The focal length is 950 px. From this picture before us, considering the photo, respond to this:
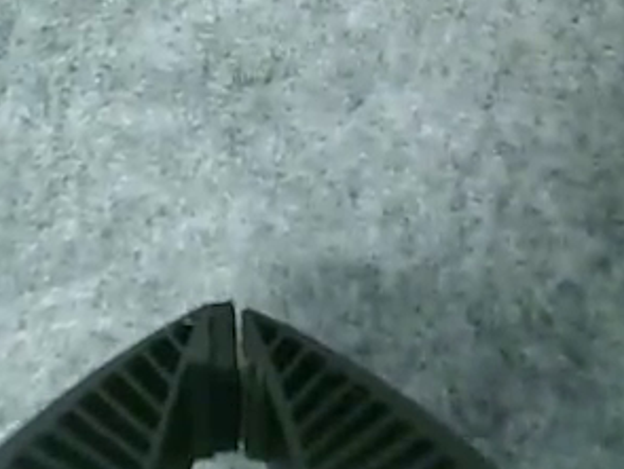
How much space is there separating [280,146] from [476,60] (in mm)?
35

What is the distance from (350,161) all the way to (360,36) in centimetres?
2.1

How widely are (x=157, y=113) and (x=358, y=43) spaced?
0.035 meters

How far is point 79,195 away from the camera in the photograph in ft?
0.499

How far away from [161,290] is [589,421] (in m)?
0.068

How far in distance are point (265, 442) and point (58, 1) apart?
3.33 inches

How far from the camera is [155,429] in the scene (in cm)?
10.4

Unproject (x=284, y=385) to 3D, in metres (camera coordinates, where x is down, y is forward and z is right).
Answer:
(0.017, 0.111, -0.003)

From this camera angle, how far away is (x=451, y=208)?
0.495 ft

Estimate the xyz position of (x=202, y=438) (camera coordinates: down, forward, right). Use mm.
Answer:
(25, 118, -13)

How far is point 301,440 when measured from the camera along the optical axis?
101 mm

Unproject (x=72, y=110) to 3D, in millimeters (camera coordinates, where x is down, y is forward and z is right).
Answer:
(-20, 154, -39)

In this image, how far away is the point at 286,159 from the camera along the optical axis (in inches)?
6.00

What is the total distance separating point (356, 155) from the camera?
152 millimetres

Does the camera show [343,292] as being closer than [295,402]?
No

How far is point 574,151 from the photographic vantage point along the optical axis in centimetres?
15.2

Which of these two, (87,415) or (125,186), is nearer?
(87,415)

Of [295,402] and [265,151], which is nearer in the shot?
[295,402]

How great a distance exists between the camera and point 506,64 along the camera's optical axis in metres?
0.154

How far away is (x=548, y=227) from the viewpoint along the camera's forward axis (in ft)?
0.493

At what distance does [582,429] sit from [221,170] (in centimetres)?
6.8
